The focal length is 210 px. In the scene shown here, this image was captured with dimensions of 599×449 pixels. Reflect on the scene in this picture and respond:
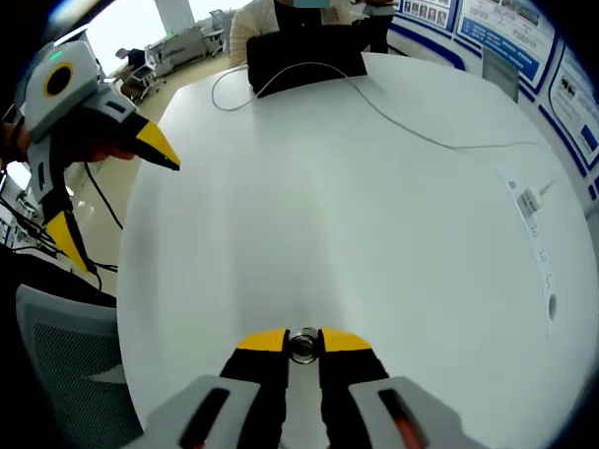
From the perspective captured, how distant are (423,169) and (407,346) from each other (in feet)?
0.64

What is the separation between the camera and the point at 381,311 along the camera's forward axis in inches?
5.99

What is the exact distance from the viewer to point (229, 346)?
5.87 inches

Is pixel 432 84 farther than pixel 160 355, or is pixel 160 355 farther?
pixel 432 84

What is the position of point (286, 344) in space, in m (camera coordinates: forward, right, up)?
(0.088, -0.007, -0.057)

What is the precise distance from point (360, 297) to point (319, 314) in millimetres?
36

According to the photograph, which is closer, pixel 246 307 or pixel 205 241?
pixel 246 307

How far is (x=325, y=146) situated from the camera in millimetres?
236

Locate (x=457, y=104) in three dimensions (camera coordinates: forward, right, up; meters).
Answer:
(0.283, 0.326, 0.255)

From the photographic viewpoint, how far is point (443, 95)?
298mm

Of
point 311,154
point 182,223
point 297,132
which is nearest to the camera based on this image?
point 182,223

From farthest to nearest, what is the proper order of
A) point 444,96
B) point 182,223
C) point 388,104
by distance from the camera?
point 444,96
point 388,104
point 182,223

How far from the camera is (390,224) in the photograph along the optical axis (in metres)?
0.19

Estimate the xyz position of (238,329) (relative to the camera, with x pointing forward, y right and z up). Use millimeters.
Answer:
(156, -52, -89)

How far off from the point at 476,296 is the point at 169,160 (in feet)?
0.99

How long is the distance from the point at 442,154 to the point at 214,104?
38.6cm

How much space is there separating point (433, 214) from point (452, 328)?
11.9 cm

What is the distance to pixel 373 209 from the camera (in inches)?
7.63

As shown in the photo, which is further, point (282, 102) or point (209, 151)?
point (282, 102)

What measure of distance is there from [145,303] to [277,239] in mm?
167

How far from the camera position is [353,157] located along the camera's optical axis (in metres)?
0.23

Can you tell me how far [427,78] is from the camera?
1.091 feet

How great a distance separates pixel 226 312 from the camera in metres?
0.16
